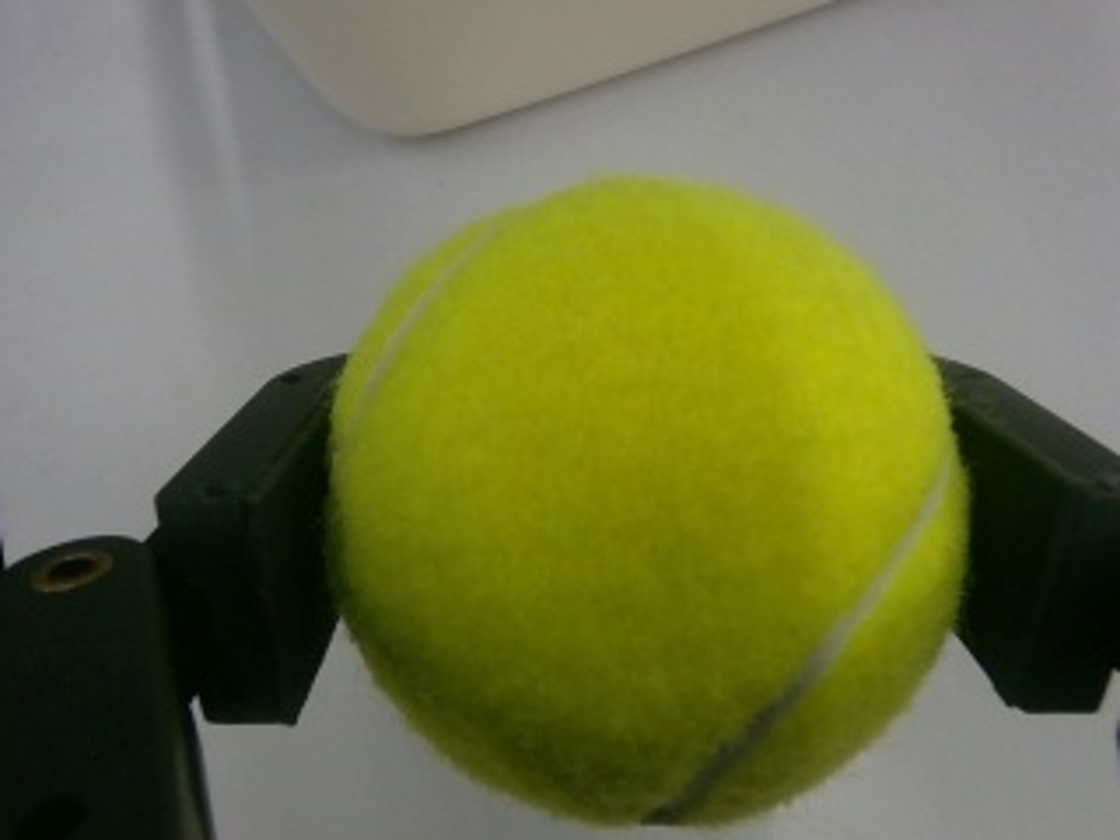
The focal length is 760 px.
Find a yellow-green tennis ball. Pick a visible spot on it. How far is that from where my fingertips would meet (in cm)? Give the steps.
Where the fingertips would meet: at (629, 463), depth ≈ 11.2 cm
Yellow-green tennis ball: at (649, 512), depth ≈ 6.5 cm
Forward = object depth - fingertip depth = 6.5 - 11.2 = -4.7 cm
Right of the fingertips ≈ -0.2 cm
Down from the fingertips ≈ 0.1 cm
Straight-line distance = sqrt(forward^2 + right^2 + down^2) = sqrt((-4.7)^2 + (-0.2)^2 + 0.1^2) = 4.7 cm
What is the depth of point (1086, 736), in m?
0.191
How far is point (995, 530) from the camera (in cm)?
8.2
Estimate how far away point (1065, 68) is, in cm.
21.5
